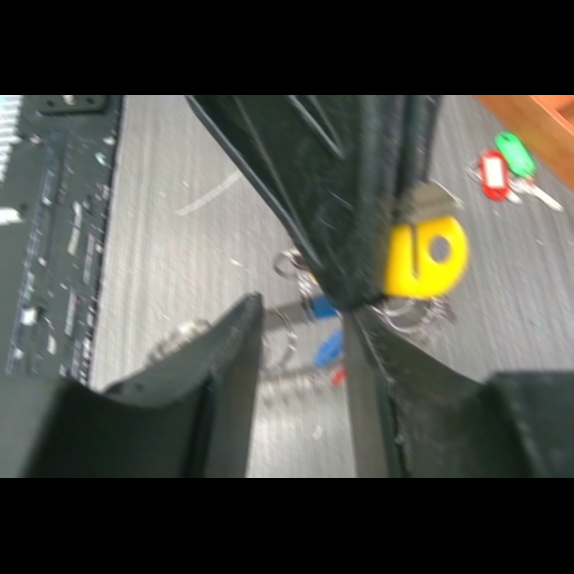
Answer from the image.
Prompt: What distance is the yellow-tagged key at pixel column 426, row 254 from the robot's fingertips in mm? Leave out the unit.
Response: 61

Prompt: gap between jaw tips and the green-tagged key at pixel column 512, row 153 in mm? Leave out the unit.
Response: 337

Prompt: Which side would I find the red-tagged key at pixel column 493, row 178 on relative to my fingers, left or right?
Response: right

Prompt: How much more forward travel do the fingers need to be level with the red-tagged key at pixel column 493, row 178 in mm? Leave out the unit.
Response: 224

